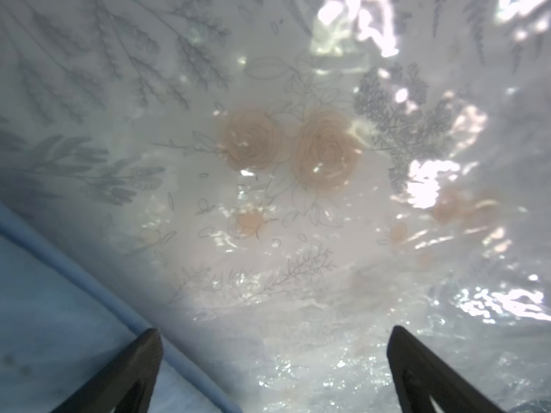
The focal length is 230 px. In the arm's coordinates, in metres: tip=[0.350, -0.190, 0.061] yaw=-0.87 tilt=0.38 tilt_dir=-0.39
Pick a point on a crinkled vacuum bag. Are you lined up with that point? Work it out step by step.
Crinkled vacuum bag: pixel (312, 173)
Spot straight below the gripper: (244, 278)
Gap right in the picture ≈ 0.040 m
Gap up in the picture ≈ 0.054 m
Picture right, in the arm's axes = (cos(yaw), sin(yaw)) = (cos(-0.87), sin(-0.87)) = (0.645, -0.764)
Picture up, in the arm's axes = (-sin(yaw), cos(yaw)) = (0.764, 0.645)
Move = gap right × picture right + gap up × picture up = 0.040 × (0.645, -0.764) + 0.054 × (0.764, 0.645) = (0.067, 0.004) m
Goal = tip + move = (0.350, -0.190) + (0.067, 0.004) = (0.417, -0.186) m
Length of the move = √(0.067² + 0.004²) = 0.067 m
Lined up (within 0.02 m)? 0.067 ≥ 0.02, so no
